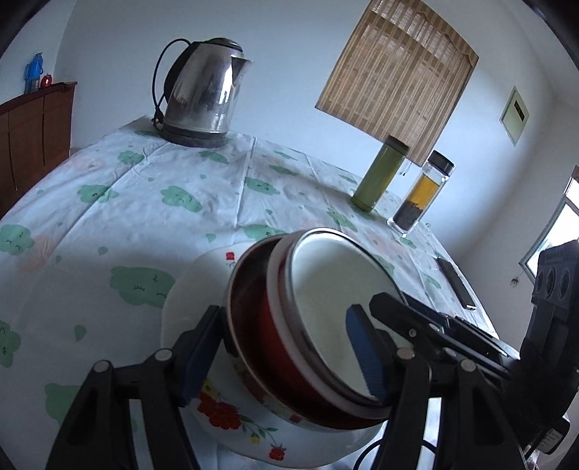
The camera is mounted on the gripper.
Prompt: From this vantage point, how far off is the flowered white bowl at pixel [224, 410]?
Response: Estimated at 8.9 cm.

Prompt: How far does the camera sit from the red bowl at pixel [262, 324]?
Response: Estimated at 9.6 cm.

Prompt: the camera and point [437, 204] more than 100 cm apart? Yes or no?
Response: yes

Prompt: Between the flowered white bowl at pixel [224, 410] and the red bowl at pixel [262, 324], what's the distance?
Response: They're about 5.5 cm apart.

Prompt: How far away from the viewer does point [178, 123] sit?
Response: The camera is 39.6 cm from point [178, 123].

